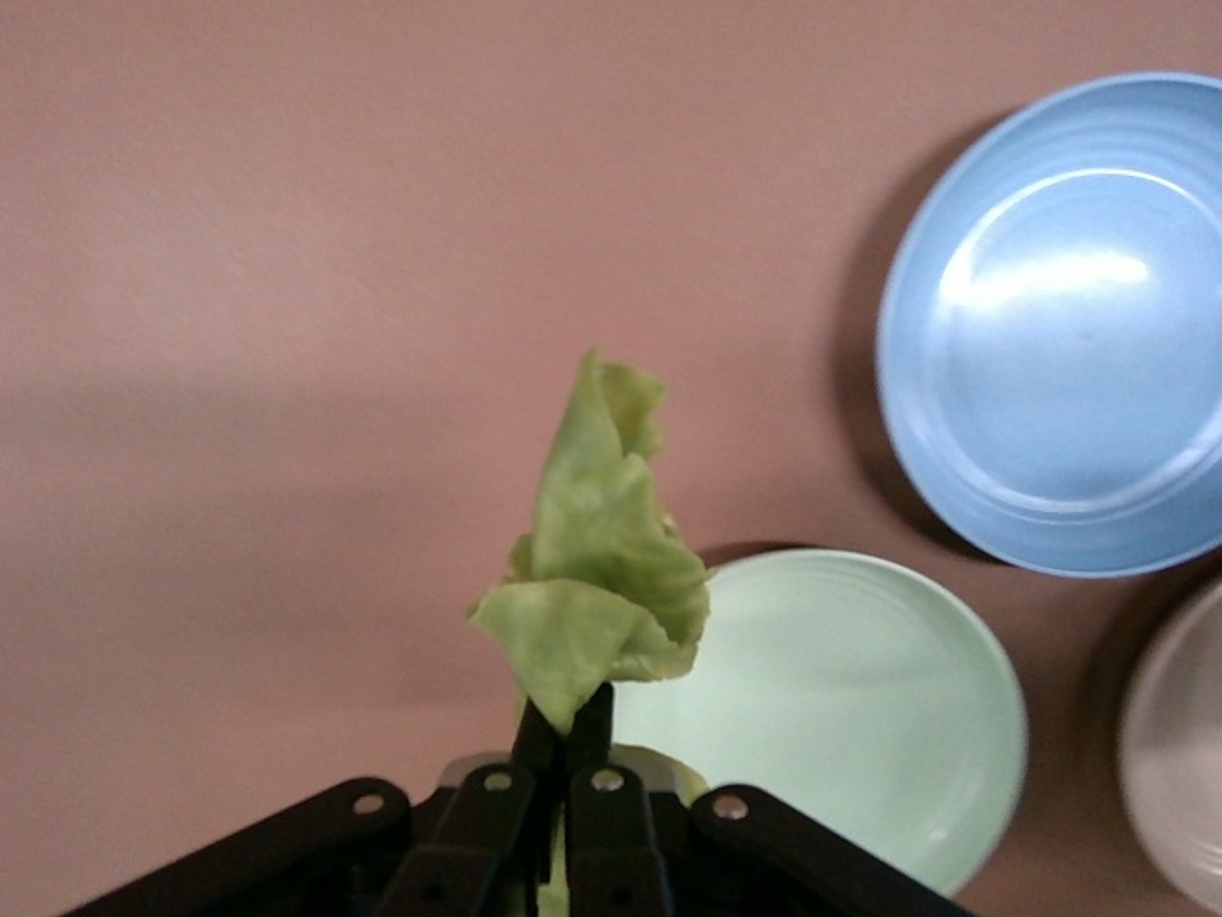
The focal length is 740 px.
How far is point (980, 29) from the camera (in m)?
0.291
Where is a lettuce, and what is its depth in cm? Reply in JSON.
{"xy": [600, 600], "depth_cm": 13.7}
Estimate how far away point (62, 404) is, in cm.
31.3
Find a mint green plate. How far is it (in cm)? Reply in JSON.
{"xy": [846, 688], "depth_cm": 33.7}
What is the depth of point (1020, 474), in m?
0.319
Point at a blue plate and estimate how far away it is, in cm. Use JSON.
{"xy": [1051, 325], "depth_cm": 30.9}
